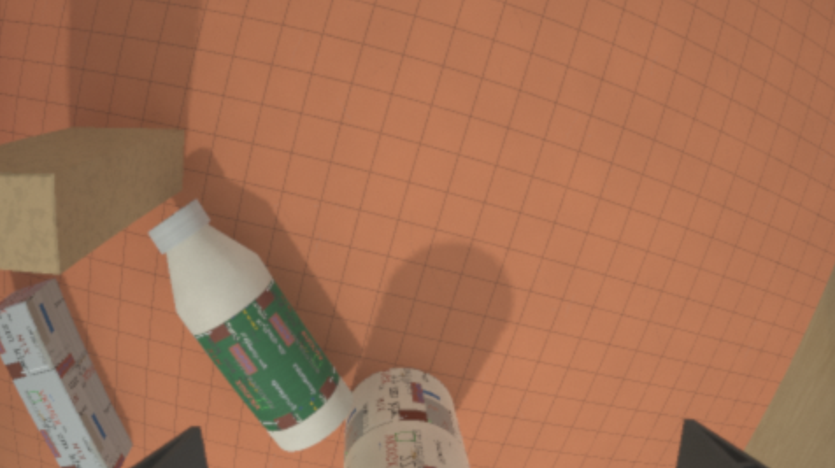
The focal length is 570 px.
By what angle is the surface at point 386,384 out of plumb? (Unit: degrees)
0

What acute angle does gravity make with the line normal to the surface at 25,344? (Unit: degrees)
0

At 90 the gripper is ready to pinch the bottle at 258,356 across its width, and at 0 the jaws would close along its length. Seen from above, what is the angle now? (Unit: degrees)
63

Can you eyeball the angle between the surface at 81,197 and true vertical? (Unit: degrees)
0

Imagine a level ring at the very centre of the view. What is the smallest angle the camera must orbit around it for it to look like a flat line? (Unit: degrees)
74

